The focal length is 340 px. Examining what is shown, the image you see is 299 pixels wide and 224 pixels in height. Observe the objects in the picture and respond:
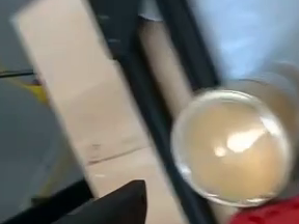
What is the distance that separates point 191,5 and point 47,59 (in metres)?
0.165

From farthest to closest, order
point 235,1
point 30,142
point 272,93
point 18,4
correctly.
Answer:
point 30,142
point 18,4
point 235,1
point 272,93

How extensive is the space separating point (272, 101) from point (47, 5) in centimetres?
26.1

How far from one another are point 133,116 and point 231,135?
177 millimetres

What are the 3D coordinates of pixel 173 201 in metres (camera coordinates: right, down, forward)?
(0.023, 0.086, 0.319)

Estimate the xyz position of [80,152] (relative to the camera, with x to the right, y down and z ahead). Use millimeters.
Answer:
(-70, 43, 370)

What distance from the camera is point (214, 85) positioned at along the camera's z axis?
25.2cm

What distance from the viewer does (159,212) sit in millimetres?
332

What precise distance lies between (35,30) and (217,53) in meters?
0.189

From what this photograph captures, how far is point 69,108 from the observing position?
361 mm

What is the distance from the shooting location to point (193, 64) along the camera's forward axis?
0.832ft

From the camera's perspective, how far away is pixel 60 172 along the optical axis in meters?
1.680

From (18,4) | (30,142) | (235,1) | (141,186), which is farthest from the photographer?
(30,142)

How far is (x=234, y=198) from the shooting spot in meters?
0.157

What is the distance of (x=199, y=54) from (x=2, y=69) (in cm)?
160.8

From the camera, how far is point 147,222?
0.344 m

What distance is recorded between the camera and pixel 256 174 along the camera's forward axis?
0.149 metres

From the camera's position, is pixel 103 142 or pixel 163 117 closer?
pixel 163 117

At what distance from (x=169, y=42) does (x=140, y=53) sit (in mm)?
25

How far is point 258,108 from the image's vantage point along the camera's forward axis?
14.1 cm

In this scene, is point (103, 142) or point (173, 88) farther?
point (103, 142)

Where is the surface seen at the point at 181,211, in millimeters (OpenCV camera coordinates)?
(28, 89, 297)

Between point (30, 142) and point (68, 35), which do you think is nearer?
point (68, 35)
